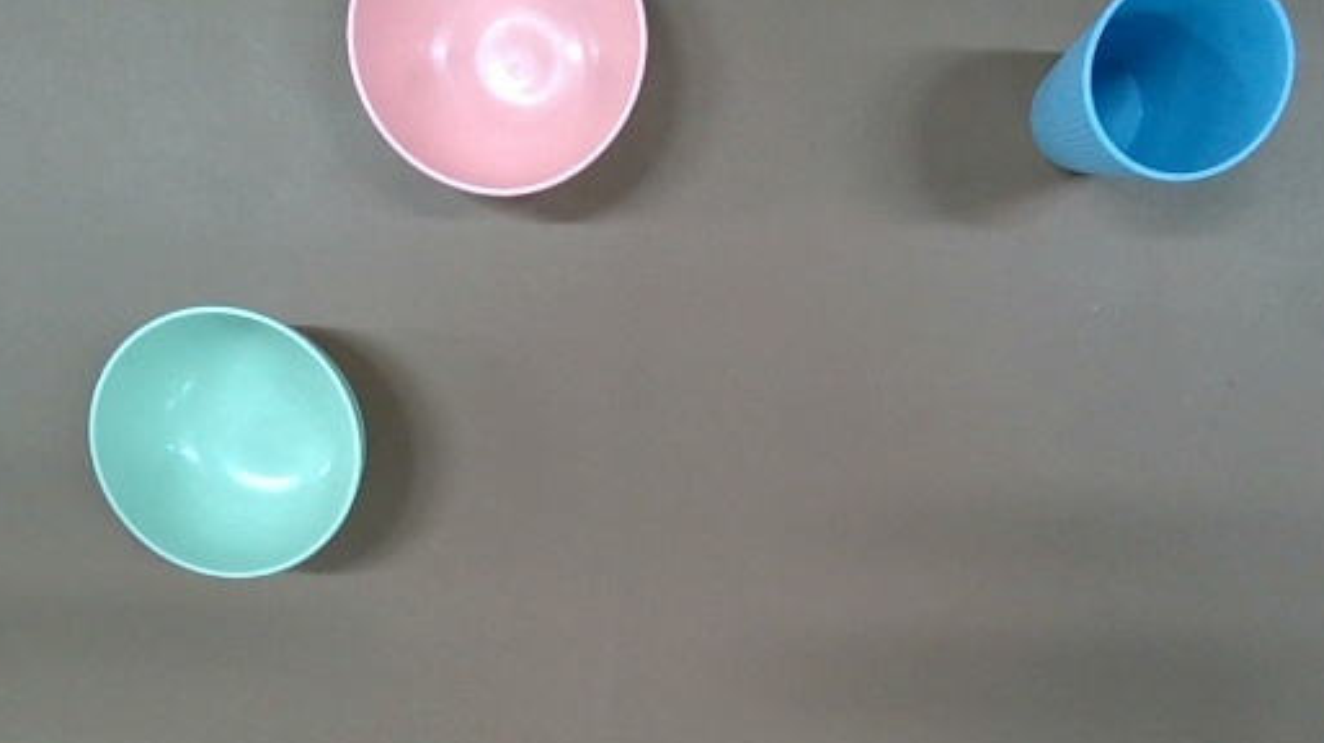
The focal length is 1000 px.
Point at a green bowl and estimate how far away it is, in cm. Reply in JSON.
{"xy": [223, 419], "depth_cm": 53.0}
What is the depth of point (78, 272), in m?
0.53
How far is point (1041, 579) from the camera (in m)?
0.54
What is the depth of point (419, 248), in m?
0.52
